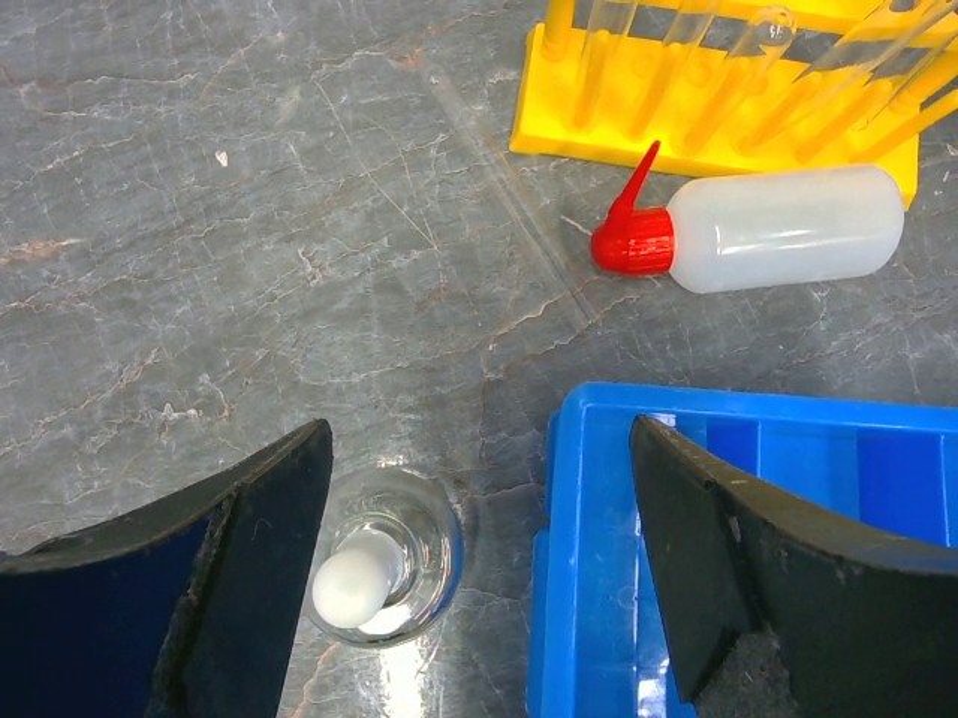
To bring the blue divided bin at (876, 462) to the middle of the view, should the image content be dragged right or left?
Left
Would the test x < width / 2 evaluate to true for the blue divided bin at (876, 462)?
No
